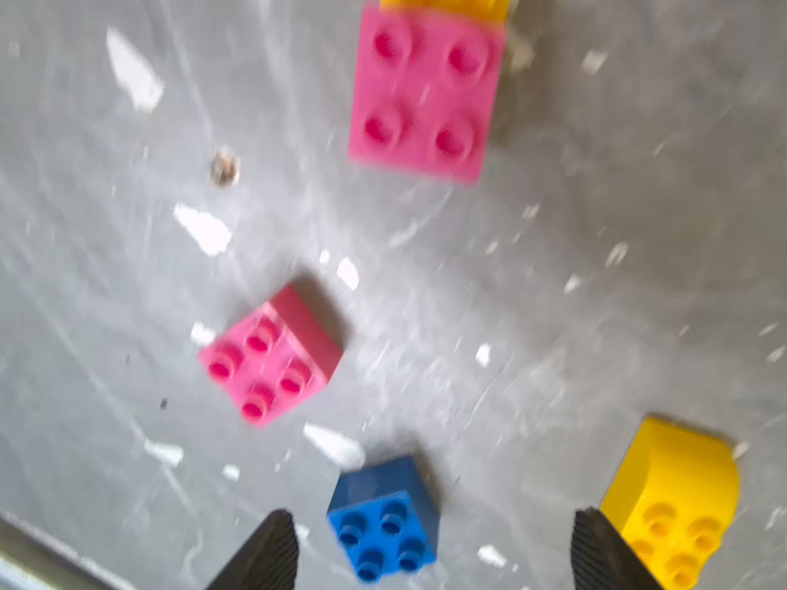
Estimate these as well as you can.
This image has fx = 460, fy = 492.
If a point cloud filter discards everything nearer than a cutoff distance, which of the blue lego brick at pixel 381,514 or the pink square brick at pixel 427,56 could survive while the other is cut?
A) the blue lego brick
B) the pink square brick
A
Suppose scene points in front of the lens get negative z values. Which object's z is the maximum of the two, the pink square brick at pixel 427,56 or the blue lego brick at pixel 381,514?
A) the pink square brick
B) the blue lego brick
A
If the box drawn around the pink square brick at pixel 427,56 is expanded until it covers the yellow brick at pixel 671,497 too, which vertical edge of the box stays where it was, the right or left one?
A) right
B) left
B
Starting above the yellow brick at pixel 671,497, does the gripper need to move left in the image to reach the pink square brick at pixel 427,56?
A) yes
B) no
A
